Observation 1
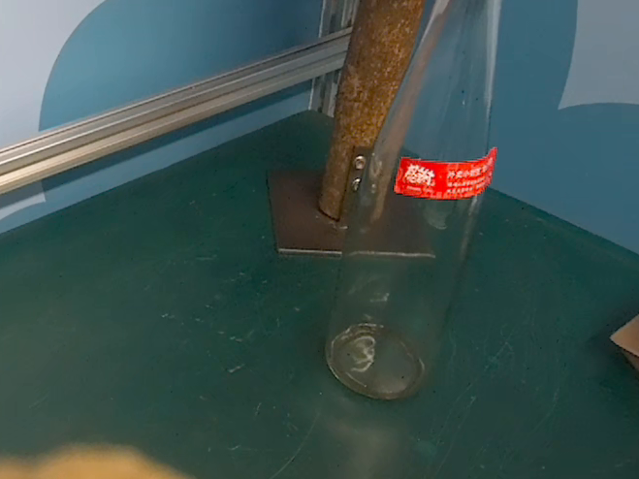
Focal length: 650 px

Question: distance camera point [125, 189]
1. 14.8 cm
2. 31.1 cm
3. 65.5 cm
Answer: 3

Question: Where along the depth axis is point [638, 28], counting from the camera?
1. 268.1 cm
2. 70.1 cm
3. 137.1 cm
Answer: 2

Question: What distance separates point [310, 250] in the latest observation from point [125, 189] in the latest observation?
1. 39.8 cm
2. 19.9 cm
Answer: 2

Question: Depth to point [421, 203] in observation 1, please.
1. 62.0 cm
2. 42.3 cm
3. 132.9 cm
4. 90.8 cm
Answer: 2

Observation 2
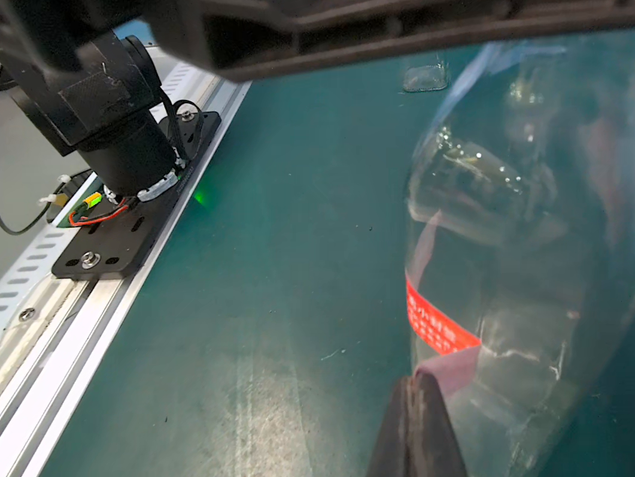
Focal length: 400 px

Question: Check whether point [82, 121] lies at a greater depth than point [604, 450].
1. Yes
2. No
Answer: 1

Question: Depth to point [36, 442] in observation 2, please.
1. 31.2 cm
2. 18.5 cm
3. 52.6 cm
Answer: 1

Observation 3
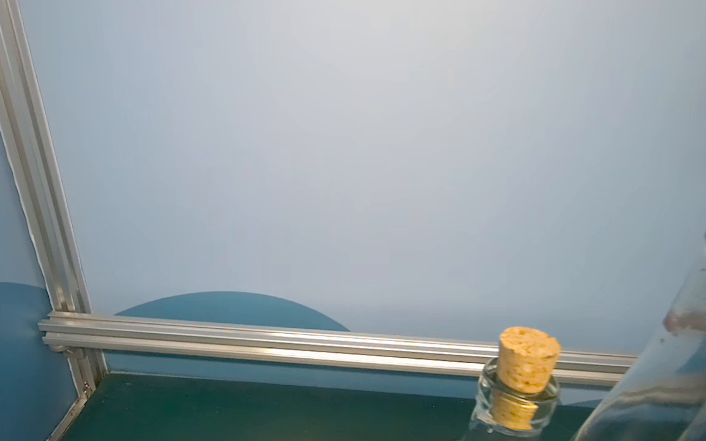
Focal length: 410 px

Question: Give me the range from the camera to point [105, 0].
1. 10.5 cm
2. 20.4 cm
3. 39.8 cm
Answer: 3

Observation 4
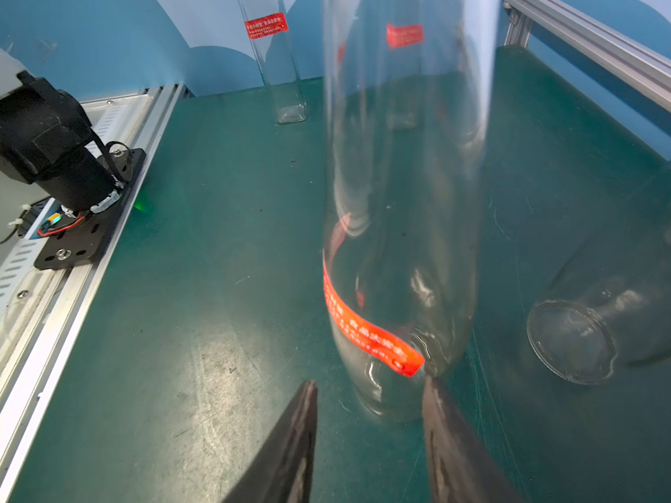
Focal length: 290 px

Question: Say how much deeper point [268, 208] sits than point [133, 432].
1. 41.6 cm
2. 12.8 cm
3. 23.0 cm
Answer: 2

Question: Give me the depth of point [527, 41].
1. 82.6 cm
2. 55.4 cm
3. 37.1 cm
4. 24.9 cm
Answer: 2

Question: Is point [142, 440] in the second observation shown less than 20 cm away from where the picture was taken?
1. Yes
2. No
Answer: 2

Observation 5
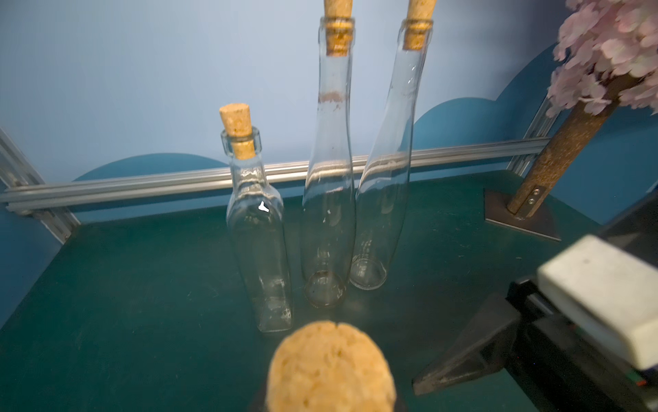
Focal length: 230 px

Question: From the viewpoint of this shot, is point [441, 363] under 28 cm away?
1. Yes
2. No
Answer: 1

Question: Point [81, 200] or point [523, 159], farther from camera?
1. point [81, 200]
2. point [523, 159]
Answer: 2

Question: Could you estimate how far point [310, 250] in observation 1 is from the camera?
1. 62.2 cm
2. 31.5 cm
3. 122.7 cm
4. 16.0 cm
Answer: 1

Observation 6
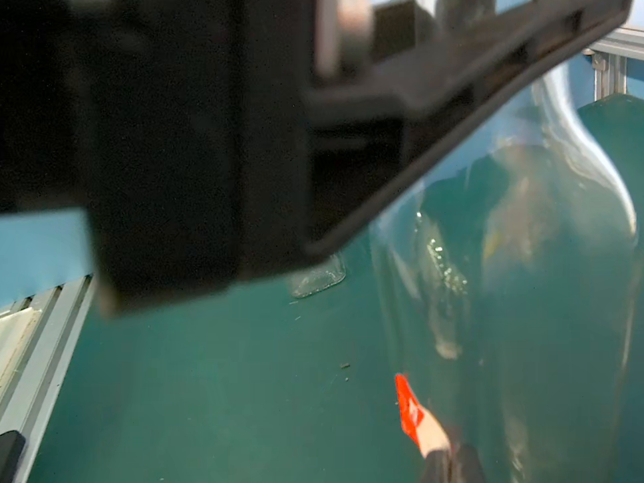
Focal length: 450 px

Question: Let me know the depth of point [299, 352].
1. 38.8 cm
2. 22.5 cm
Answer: 1

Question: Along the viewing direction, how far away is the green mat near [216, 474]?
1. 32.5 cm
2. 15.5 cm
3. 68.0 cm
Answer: 1

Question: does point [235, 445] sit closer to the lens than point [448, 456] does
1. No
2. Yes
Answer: 1

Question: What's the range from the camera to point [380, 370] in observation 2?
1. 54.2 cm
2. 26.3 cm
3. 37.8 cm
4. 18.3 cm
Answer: 2

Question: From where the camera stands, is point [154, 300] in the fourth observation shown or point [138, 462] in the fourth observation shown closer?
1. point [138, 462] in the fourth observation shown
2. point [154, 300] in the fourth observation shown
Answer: 1

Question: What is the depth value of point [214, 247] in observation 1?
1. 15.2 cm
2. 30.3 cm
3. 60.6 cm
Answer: 3

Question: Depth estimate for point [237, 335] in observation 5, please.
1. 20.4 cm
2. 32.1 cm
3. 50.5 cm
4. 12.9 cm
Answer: 2

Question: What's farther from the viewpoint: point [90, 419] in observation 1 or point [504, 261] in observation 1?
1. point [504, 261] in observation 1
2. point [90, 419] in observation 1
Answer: 1

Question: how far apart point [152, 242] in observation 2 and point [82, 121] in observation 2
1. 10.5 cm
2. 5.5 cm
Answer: 1

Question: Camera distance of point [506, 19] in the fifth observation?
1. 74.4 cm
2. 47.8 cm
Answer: 2

